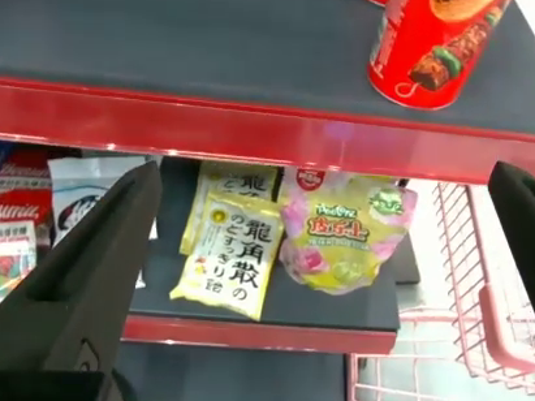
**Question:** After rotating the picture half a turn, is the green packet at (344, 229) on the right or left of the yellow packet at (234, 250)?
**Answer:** Left

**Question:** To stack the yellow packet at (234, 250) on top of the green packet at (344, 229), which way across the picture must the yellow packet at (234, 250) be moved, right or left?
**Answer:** Right

